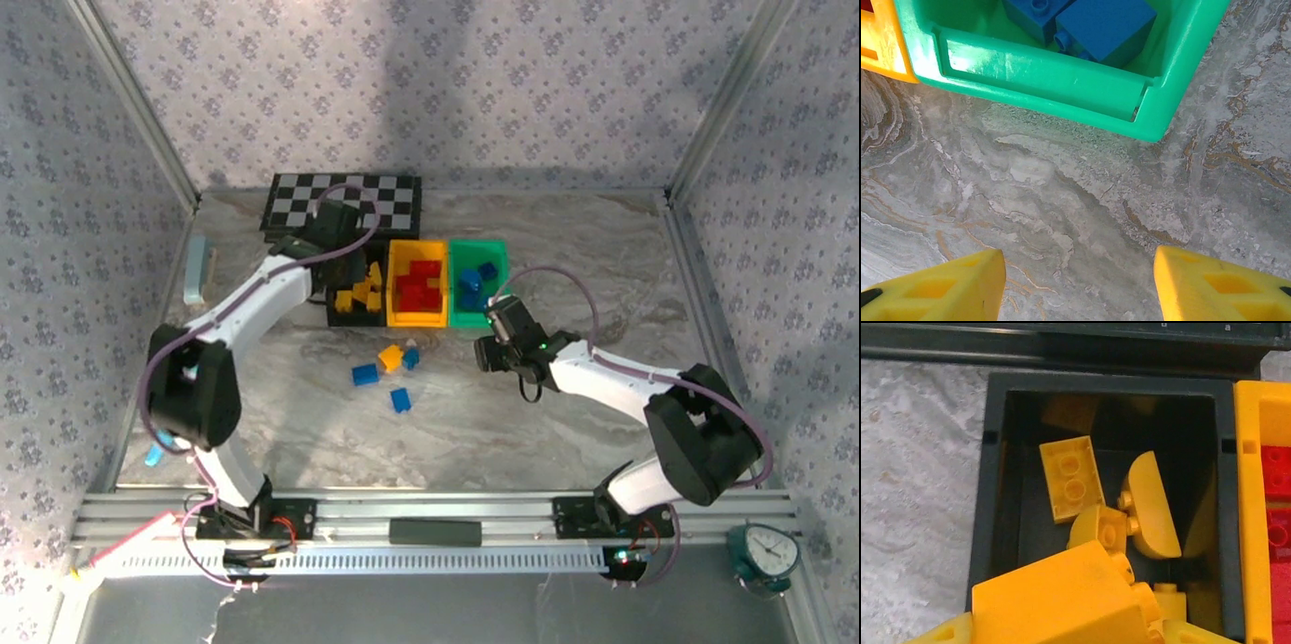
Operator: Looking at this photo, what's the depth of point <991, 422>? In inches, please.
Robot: around 6.9 inches
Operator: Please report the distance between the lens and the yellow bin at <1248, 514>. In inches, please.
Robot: around 6.5 inches
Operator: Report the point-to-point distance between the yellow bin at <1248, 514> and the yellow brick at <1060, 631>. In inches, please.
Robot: around 4.8 inches
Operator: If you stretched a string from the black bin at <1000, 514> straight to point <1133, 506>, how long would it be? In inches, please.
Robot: around 3.2 inches
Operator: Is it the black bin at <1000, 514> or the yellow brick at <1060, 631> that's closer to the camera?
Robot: the yellow brick
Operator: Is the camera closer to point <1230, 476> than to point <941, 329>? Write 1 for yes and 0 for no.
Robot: 1
